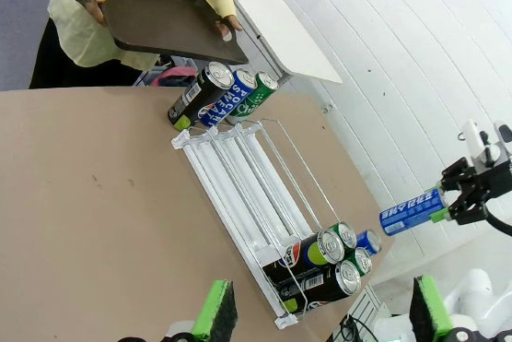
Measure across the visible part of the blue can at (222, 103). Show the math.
Real size ≈ 13.3 cm
Opposite edges: (203, 124), (251, 73)
Size in pixels = sqrt((251 - 203)^2 + (124 - 73)^2) = 70 px
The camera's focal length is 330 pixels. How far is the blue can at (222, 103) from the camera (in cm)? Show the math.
Distance = focal length * real size / size in pixels = 330 * 13.3 / 70 = 62.7 cm
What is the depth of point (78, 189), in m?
0.401
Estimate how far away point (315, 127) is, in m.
1.037
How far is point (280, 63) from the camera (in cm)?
119.3
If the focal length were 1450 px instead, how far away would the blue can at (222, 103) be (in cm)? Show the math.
Distance = focal length * real size / size in pixels = 1450 * 13.3 / 70 = 275.5 cm
